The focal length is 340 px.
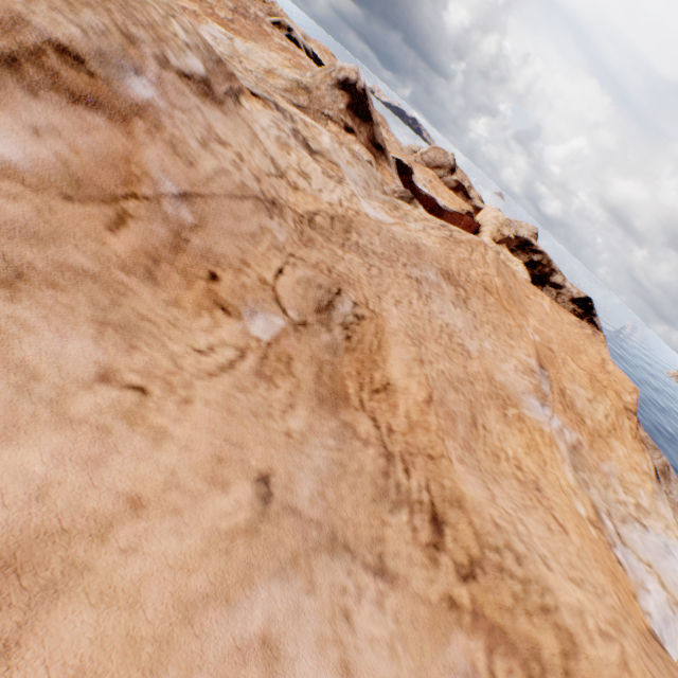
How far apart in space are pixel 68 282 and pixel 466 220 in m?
40.7

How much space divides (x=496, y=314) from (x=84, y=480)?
903 centimetres

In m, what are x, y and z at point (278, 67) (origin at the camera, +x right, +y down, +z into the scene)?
(-3.15, -14.05, 17.53)

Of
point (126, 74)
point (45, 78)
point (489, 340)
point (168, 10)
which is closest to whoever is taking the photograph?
point (45, 78)

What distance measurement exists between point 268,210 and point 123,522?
16.9 feet

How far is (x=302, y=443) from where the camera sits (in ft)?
12.9

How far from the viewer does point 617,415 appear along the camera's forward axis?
913 cm

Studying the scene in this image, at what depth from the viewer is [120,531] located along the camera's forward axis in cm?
191

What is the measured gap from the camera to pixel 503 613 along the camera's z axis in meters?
3.63

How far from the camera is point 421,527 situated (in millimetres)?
4113

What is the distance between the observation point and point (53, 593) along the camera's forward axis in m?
1.54

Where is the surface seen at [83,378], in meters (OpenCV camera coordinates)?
(-1.76, 0.27, 2.33)

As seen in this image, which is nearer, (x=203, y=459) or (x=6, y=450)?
(x=6, y=450)

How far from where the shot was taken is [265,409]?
3.81m

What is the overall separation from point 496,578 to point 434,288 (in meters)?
5.98

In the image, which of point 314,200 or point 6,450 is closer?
point 6,450

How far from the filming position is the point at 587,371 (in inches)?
392

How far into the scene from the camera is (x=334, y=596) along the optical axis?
2.90 m

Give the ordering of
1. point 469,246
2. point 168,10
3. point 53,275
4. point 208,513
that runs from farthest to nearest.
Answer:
point 469,246 → point 168,10 → point 53,275 → point 208,513

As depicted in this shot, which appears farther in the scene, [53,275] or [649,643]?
[649,643]

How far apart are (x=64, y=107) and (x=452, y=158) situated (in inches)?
2345

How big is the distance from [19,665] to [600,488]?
360 inches

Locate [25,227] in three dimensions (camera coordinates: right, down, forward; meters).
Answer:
(-2.47, -0.88, 2.67)
